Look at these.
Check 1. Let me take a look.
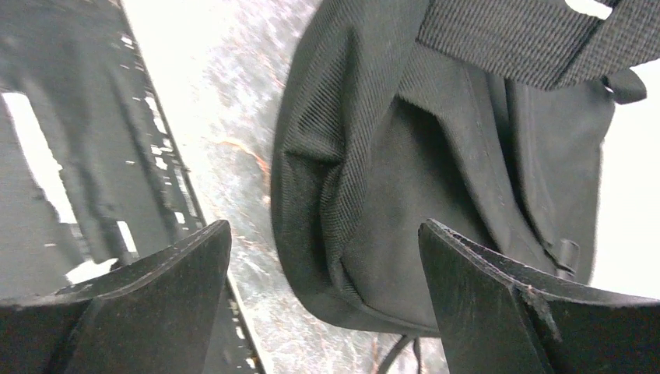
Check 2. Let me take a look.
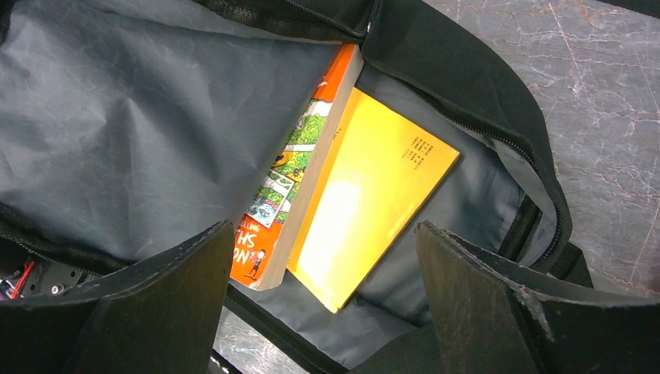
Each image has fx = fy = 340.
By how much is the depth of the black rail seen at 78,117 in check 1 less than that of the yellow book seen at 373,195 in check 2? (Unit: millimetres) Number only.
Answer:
68
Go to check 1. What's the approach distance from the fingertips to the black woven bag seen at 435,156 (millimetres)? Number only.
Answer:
78
